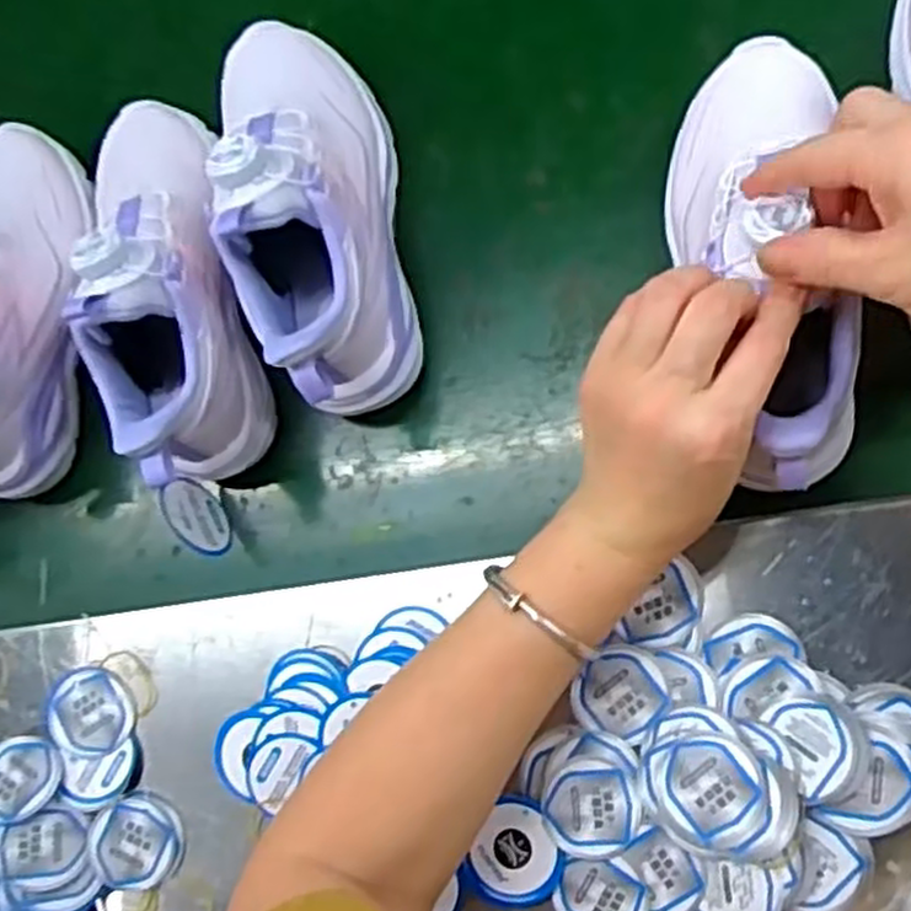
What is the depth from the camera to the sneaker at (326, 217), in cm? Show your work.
Edges: (280, 20), (339, 417)
Physical size across the view ≈ 20.6 cm
Size in the image = √((339 − 280)² + (417 − 20)²) = 401 px
Focal length ≈ 920 px
Depth = focal length × physical size / size in the image = 920 × 20.6 / 401 = 47.3 cm
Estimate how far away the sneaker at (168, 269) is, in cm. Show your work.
Edges: (131, 101), (218, 482)
Physical size across the view ≈ 21.0 cm
Size in the image = √((218 − 131)² + (482 − 101)²) = 391 px
Depth = focal length × physical size / size in the image = 920 × 21.0 / 391 = 49.4 cm
